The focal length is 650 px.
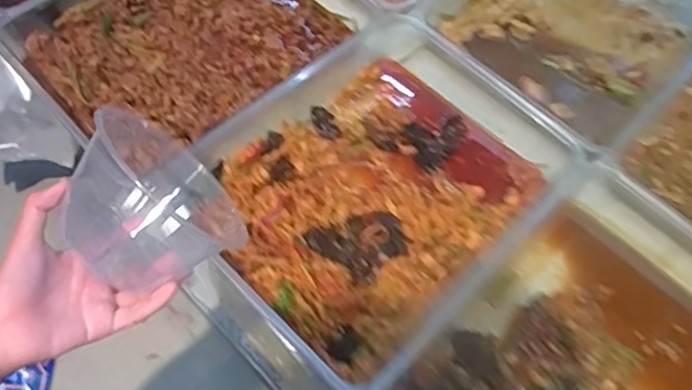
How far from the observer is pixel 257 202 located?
0.687 meters

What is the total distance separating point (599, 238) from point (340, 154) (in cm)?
32.3

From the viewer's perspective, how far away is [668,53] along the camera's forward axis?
3.234 feet

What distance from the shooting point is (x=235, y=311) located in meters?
1.282

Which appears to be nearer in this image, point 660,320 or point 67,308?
point 67,308

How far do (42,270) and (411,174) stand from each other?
473 millimetres

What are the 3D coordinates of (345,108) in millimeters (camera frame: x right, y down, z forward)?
(-3, -112, 836)

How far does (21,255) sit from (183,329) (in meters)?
1.057

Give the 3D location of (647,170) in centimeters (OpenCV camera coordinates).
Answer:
(36.5, -3.3, 87.8)

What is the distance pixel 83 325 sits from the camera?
449 millimetres

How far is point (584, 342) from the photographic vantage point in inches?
29.04

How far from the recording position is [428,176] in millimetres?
804

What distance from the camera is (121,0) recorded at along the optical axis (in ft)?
2.646

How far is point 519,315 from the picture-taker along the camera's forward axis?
2.395ft

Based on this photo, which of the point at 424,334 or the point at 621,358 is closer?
the point at 424,334

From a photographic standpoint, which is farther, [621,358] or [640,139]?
[640,139]

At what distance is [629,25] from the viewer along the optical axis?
101.1cm

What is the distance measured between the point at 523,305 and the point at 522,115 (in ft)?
0.850

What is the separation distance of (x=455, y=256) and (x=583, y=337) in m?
0.149

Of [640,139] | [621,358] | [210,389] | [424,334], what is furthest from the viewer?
[210,389]

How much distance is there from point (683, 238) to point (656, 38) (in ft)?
1.085

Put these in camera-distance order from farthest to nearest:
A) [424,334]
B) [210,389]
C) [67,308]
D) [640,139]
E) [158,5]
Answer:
[210,389] → [640,139] → [158,5] → [424,334] → [67,308]

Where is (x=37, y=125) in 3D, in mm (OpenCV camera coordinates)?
(-598, -131, 1166)
